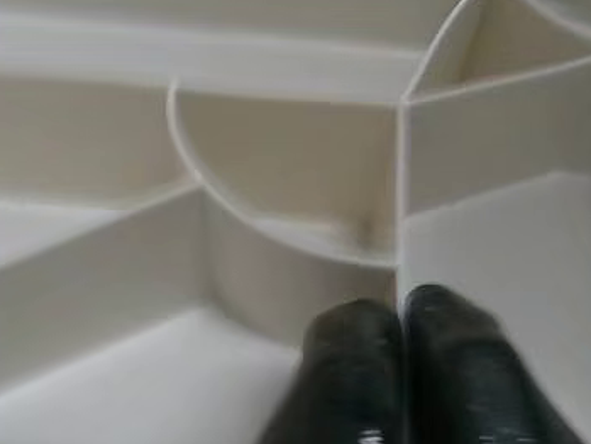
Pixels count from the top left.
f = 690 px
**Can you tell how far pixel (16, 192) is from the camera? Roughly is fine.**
142mm.

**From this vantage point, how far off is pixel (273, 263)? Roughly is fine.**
114mm.

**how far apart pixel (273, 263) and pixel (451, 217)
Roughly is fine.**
46mm.

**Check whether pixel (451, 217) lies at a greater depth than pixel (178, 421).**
Yes.

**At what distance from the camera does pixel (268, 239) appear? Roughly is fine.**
111mm.

